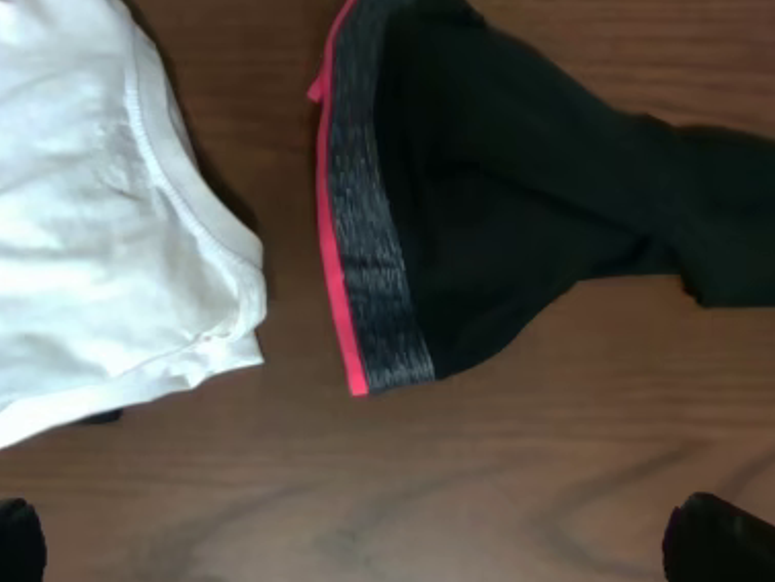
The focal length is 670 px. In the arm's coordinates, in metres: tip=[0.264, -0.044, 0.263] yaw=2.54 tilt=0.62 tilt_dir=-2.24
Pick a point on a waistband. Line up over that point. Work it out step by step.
Waistband: at (363, 214)
Spot straight below the gripper: (327, 437)
Gap right in the image ≈ 0.017 m
Gap up in the image ≈ 0.120 m
Image right, in the arm's axes = (cos(yaw), sin(yaw)) = (cos(2.54), sin(2.54)) = (-0.824, 0.566)
Image up, in the arm's axes = (-sin(yaw), cos(yaw)) = (-0.566, -0.824)
Move = gap right × image right + gap up × image up = 0.017 × (-0.824, 0.566) + 0.120 × (-0.566, -0.824) = (-0.082, -0.089) m
New position = tip + move = (0.264, -0.044) + (-0.082, -0.089) = (0.182, -0.133) m
Length of the move = √((-0.082)² + (-0.089)²) = 0.121 m
Lined up already (within 0.02 m)? 0.121 ≥ 0.02, so no
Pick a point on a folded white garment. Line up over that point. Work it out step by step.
Folded white garment: at (5, 214)
Spot straight below the gripper: (327, 437)
Gap right in the image ≈ -0.151 m
Gap up in the image ≈ 0.102 m
Image right, in the arm's axes = (cos(yaw), sin(yaw)) = (cos(2.54), sin(2.54)) = (-0.824, 0.566)
Image up, in the arm's axes = (-sin(yaw), cos(yaw)) = (-0.566, -0.824)
Move = gap right × image right + gap up × image up = -0.151 × (-0.824, 0.566) + 0.102 × (-0.566, -0.824) = (0.067, -0.170) m
New position = tip + move = (0.264, -0.044) + (0.067, -0.170) = (0.331, -0.214) m
Length of the move = √(0.067² + (-0.170)²) = 0.183 m
Lined up already (within 0.02 m)? 0.183 ≥ 0.02, so no
